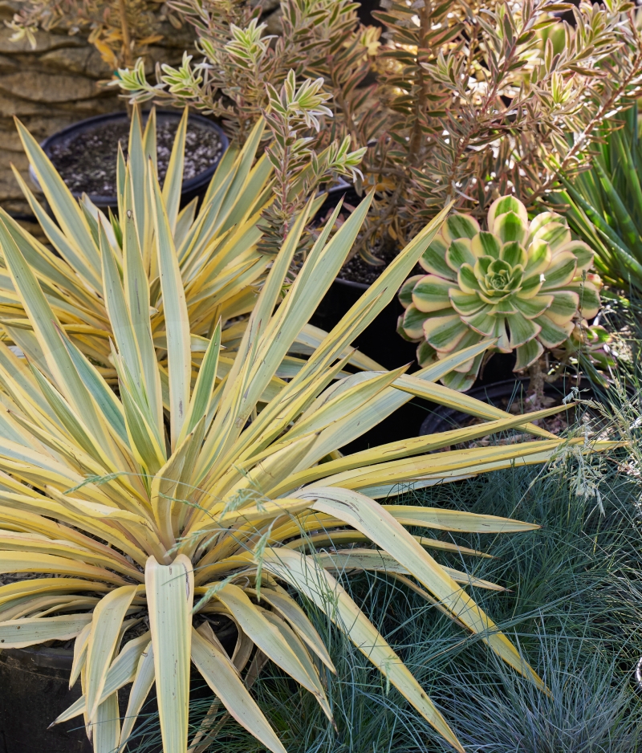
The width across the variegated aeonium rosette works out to 7.7 inches.
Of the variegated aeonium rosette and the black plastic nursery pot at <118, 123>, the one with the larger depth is the black plastic nursery pot.
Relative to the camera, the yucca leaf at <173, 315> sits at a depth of 40.1 inches.
